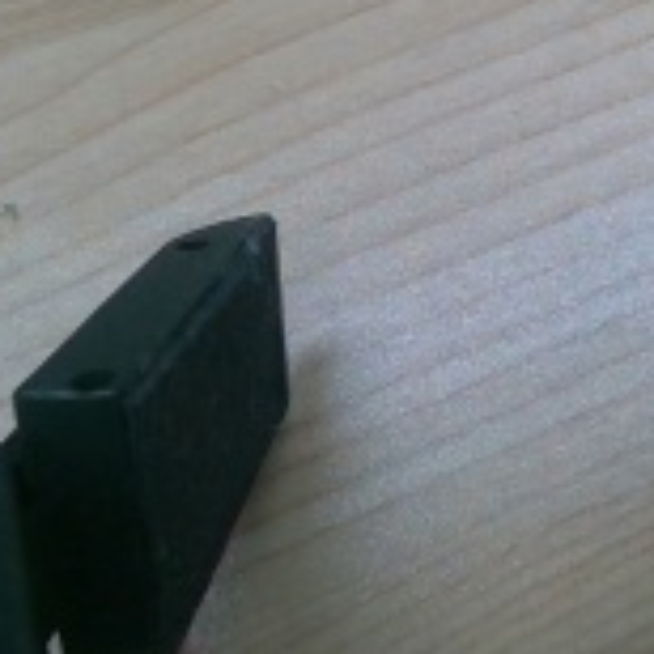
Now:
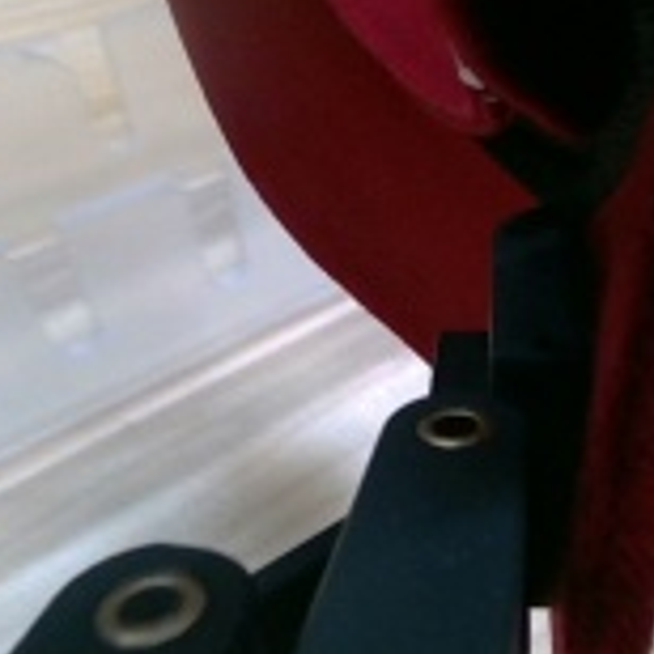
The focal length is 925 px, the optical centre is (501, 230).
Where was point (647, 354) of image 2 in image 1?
moved
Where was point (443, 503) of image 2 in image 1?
on the gripper
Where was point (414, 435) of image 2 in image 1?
on the gripper
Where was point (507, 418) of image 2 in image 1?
on the gripper
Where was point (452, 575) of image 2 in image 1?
on the gripper
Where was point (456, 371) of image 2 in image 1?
on the gripper
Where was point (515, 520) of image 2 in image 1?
on the gripper
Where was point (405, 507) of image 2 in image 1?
on the gripper
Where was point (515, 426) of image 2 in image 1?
on the gripper
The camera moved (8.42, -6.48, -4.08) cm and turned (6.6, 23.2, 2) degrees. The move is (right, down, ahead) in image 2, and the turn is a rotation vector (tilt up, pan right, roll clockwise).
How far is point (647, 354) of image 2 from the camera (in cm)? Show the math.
Same point in image 1: it moved, so can't triangulate
Depth ≈ 6.8 cm
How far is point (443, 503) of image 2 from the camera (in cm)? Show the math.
Same point in image 1: it moves with the camera, so can't triangulate
Depth ≈ 6.6 cm
